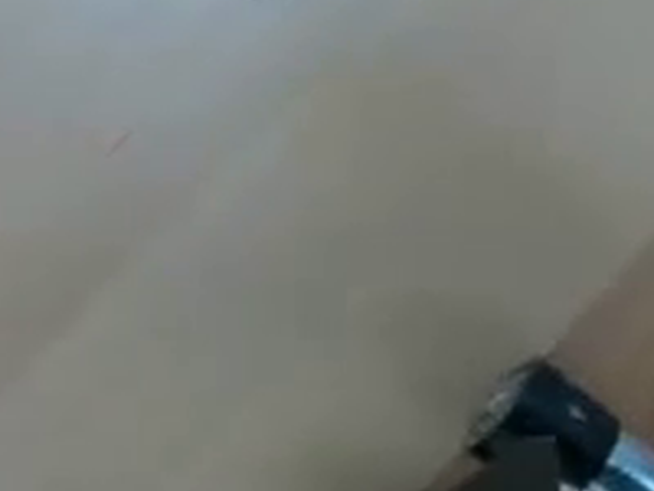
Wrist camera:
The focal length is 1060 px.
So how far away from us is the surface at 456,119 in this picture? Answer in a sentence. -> From the viewpoint of this photo, the surface at 456,119 is 12.6 centimeters away.
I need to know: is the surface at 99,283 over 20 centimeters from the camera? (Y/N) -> N
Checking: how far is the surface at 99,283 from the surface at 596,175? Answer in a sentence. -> The surface at 596,175 lies at a distance from the surface at 99,283 of about 5.9 centimeters.
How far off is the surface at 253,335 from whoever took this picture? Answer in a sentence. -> The distance from the camera to the surface at 253,335 is 13.1 centimeters.
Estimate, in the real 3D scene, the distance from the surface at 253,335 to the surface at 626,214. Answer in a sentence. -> The Euclidean distance from the surface at 253,335 to the surface at 626,214 measures 4.7 centimeters.
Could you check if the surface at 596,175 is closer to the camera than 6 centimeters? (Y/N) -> N
